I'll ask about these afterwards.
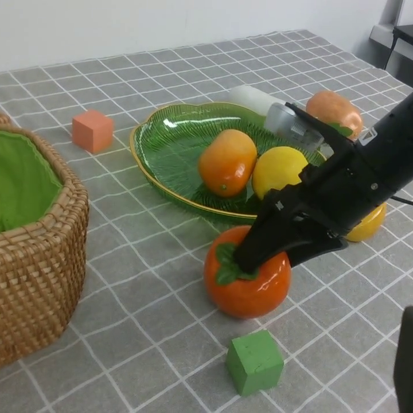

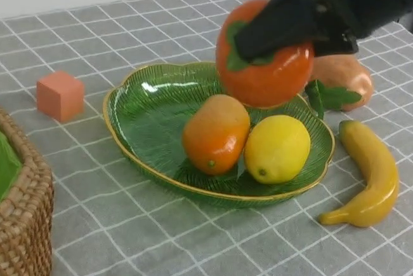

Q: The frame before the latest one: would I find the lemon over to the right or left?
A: right
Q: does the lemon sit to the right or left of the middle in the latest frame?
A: right
